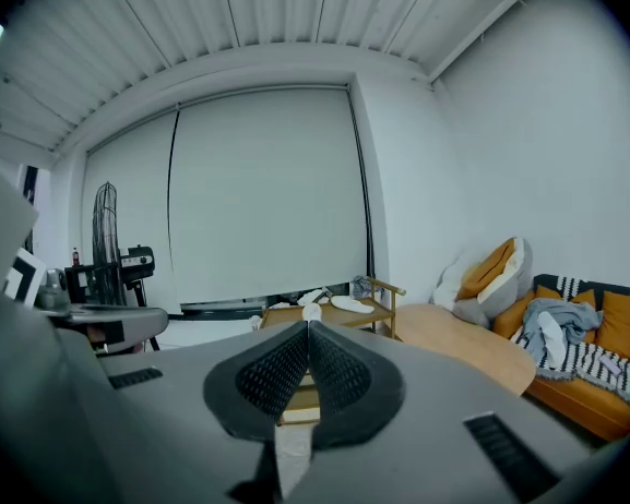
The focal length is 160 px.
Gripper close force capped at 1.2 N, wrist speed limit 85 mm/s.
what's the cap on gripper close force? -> The gripper close force is capped at 1.2 N.
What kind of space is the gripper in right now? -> It's an indoor room with white walls, large pale blinds and a sofa off to the right.
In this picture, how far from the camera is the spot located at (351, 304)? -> 89.1 cm
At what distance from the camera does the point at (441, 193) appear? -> 123.8 cm
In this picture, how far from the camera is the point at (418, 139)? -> 116.9 cm
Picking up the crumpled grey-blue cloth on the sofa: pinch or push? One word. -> Pinch
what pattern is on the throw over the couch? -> Black and white stripes
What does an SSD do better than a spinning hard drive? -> Faster reads and writes
